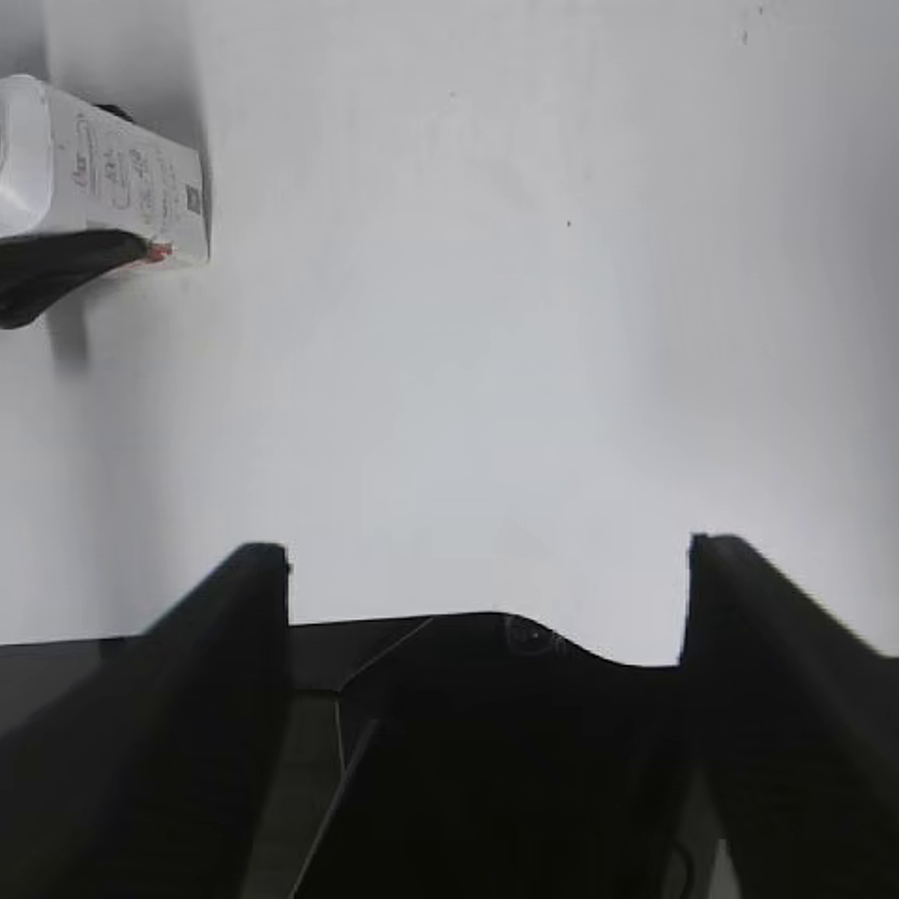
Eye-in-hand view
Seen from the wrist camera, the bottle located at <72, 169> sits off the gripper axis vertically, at 1.2 cm up.
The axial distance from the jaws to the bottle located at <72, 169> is 26.9 cm.
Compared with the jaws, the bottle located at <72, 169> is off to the left.
